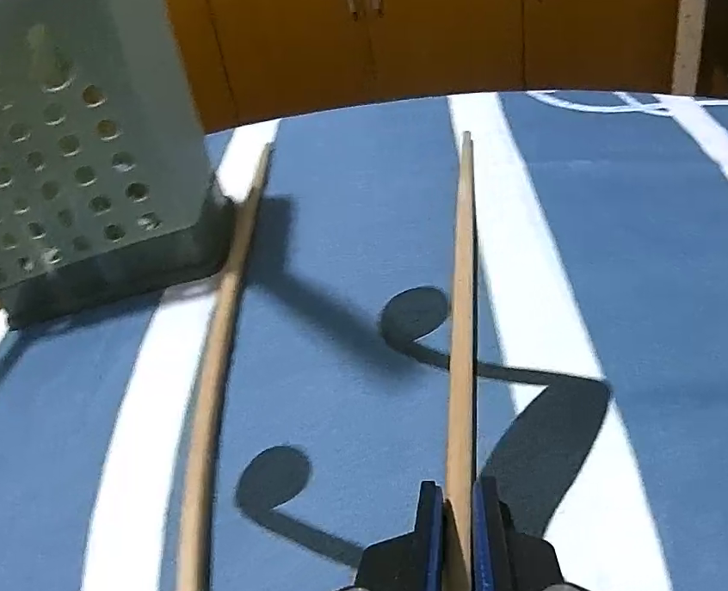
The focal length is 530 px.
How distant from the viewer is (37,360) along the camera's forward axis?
0.676 feet

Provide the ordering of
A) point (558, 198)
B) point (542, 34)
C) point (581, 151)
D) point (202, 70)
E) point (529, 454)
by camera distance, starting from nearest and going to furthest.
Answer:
point (529, 454), point (558, 198), point (581, 151), point (542, 34), point (202, 70)

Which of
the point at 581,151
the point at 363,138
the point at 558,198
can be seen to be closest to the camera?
the point at 558,198

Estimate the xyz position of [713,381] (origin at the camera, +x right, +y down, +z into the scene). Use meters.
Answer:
(0.105, 0.024, 0.135)

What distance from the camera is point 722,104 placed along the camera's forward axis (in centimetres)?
27.7

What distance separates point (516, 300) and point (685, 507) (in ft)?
0.29

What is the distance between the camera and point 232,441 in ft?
0.51

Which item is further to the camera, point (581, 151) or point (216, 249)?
point (581, 151)

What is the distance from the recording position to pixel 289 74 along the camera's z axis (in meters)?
1.30

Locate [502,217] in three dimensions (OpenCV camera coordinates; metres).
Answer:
(0.056, -0.033, 0.211)

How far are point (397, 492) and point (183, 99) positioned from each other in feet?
0.56

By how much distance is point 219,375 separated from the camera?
0.17 m

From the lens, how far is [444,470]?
0.438 ft

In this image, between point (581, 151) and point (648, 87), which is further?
point (648, 87)

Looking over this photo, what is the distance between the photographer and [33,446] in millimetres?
169

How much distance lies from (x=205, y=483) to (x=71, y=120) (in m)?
0.13

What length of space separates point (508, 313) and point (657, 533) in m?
0.09

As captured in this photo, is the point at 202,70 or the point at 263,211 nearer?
the point at 263,211

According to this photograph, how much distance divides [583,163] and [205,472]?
210 millimetres

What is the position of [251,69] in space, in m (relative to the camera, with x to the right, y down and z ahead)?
(-0.310, -0.592, 1.287)

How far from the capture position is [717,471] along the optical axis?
0.11 m

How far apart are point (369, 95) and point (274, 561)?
135.6 centimetres

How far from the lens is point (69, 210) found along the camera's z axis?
19.2 centimetres
